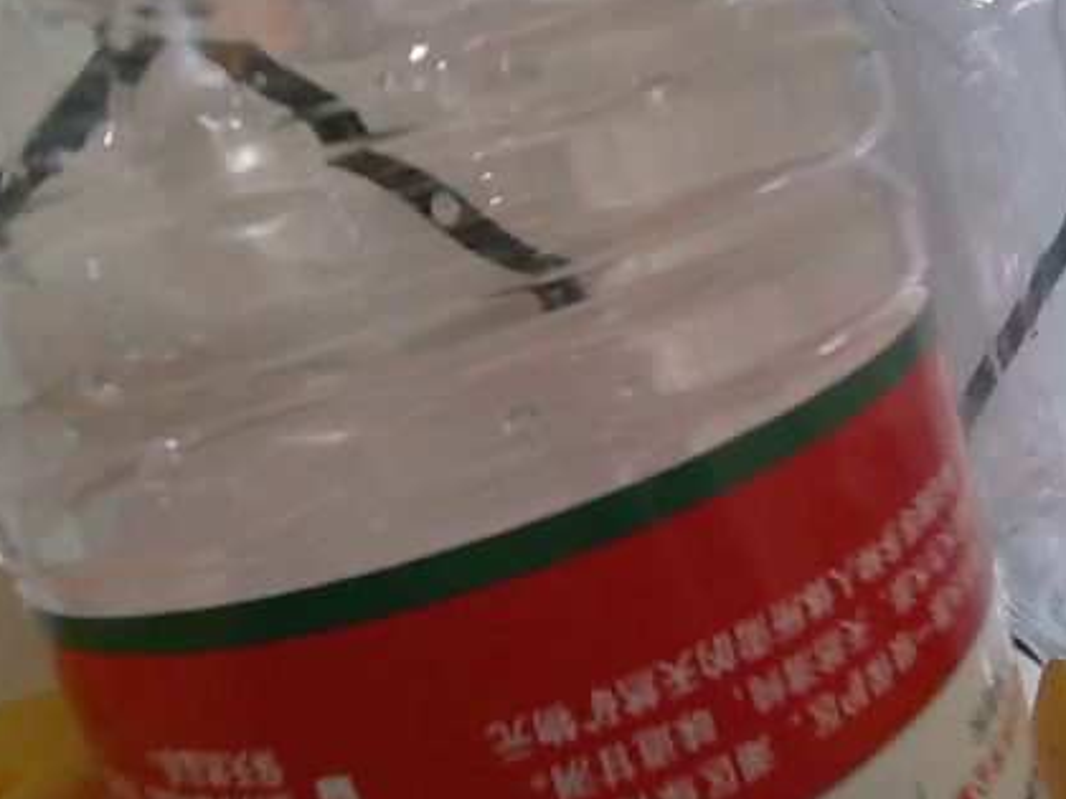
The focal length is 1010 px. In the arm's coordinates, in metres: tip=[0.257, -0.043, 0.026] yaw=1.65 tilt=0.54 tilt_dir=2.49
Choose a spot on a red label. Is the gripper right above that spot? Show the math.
Red label: at (506, 754)
Where the gripper would land: (642, 705)
Gap right in the image ≈ -0.022 m
Gap up in the image ≈ 0.015 m, after correcting for the viewing angle (in raw pixels, the point is below the landing spot)
Image right, in the arm's axes = (cos(yaw), sin(yaw)) = (cos(1.65), sin(1.65)) = (-0.079, 0.997)
Image up, in the arm's axes = (-sin(yaw), cos(yaw)) = (-0.997, -0.079)
Move = gap right * image right + gap up * image up = -0.022 * (-0.079, 0.997) + 0.015 * (-0.997, -0.079) = (-0.013, -0.023) m
New position = tip + move = (0.257, -0.043) + (-0.013, -0.023) = (0.244, -0.066) m
Distance to move = sqrt((-0.013)^2 + (-0.023)^2) = 0.026 m
Lined up (within 0.02 m)? 0.026 >= 0.02, so no
